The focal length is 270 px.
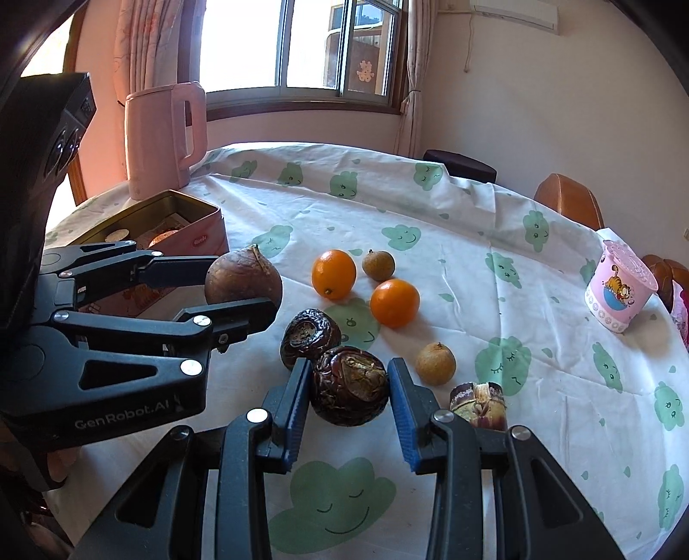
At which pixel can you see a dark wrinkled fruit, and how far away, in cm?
(350, 385), 10.2 cm

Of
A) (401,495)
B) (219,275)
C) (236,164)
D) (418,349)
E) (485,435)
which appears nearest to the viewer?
(485,435)

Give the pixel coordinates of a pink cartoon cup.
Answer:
(618, 293)

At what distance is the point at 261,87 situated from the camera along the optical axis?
102.2 centimetres

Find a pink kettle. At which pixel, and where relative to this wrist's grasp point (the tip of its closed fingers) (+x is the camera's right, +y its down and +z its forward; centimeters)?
(161,138), offset (-32.7, -31.4, 18.4)

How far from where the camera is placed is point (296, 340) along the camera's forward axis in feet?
0.490

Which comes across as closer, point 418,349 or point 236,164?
point 418,349

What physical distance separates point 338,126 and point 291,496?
1870 millimetres

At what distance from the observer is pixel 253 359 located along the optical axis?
6.23 inches

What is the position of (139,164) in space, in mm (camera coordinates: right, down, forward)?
(-378, -240, 321)

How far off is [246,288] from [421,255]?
0.193 metres

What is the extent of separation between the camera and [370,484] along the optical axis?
0.352 feet

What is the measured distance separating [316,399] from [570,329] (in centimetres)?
26.0

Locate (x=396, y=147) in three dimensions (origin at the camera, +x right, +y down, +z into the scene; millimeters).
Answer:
(433, -1328, 2051)

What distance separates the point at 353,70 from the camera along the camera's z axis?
1.411m

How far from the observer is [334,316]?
0.192 meters

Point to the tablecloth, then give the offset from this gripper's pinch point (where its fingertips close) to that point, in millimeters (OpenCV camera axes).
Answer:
[452,215], offset (138, -144, 189)

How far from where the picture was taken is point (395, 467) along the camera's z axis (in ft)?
0.376

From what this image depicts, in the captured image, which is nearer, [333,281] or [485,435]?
[485,435]

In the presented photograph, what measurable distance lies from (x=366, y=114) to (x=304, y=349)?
202.2 centimetres

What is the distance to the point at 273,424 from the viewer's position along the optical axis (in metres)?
0.074
